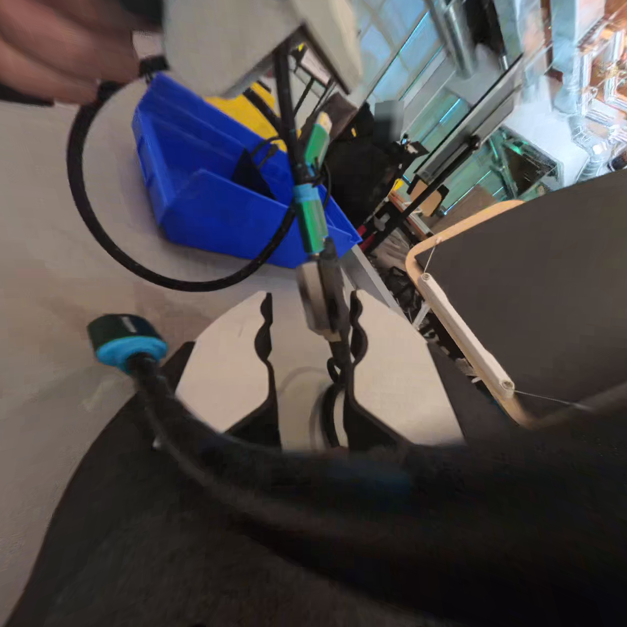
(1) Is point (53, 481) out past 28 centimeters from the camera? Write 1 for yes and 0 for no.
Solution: 0
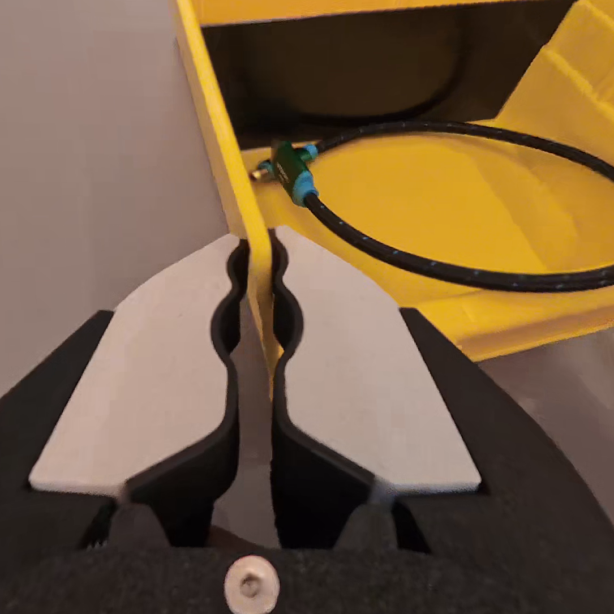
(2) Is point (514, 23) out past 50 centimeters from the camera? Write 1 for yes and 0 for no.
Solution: 0
